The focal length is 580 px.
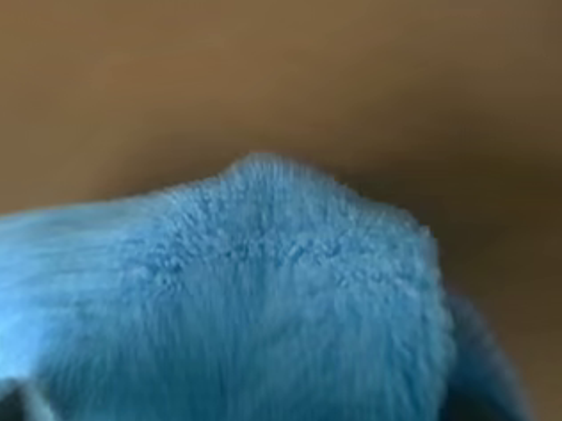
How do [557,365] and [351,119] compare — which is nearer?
[557,365]

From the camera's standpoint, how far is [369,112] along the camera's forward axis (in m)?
0.274

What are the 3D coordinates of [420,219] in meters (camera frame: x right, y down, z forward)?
(0.060, 0.004, 0.261)

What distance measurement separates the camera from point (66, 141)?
0.929 feet

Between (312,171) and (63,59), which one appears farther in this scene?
(63,59)

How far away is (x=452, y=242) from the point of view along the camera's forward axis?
25.8cm

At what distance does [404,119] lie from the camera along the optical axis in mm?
272

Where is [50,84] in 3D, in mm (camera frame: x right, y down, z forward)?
(-121, -66, 291)

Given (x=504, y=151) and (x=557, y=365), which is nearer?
(x=557, y=365)

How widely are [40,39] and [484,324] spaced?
0.259 metres

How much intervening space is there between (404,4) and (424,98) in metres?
0.049

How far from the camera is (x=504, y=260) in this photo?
255mm

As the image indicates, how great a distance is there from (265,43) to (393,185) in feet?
0.307

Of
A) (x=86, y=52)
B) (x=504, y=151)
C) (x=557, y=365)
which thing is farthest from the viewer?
(x=86, y=52)

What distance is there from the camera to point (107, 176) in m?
0.277

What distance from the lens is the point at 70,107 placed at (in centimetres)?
28.7

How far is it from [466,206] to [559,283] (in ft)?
0.156

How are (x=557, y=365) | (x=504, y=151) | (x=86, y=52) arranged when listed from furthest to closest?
(x=86, y=52), (x=504, y=151), (x=557, y=365)

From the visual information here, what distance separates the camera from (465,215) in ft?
0.854

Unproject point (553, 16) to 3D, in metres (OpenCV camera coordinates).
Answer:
(0.123, -0.088, 0.277)

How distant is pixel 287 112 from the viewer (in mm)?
277

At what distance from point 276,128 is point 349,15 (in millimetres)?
67

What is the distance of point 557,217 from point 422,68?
0.088 m
